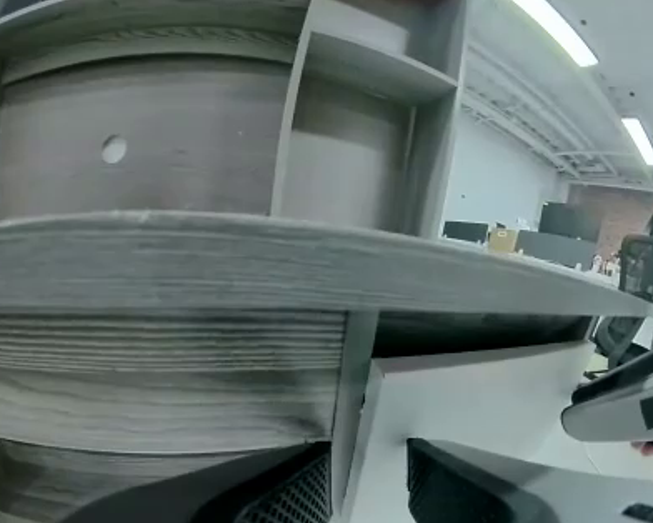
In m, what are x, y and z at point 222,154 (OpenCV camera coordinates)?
(-0.177, -0.185, 0.428)

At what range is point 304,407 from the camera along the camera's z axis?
0.083 m

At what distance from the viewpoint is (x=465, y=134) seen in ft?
10.774

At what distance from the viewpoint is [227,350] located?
2.88 inches

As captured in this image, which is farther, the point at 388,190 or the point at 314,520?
the point at 388,190

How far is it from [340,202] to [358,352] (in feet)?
1.390

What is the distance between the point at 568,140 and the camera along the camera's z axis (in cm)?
281.7

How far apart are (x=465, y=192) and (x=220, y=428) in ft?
13.434

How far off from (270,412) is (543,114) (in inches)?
170.05

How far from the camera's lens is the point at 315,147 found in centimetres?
45.8

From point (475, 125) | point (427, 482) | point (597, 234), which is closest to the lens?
point (427, 482)

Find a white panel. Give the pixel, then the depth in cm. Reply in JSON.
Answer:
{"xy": [412, 413], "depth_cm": 9.5}

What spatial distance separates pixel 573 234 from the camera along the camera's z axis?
1578 millimetres

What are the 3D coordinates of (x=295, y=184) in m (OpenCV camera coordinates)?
(-0.055, -0.137, 0.459)

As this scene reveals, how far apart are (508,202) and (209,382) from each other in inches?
187.05

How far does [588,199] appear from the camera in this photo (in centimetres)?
341.6

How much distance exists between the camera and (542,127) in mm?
2905

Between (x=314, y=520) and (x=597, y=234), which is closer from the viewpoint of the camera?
(x=314, y=520)
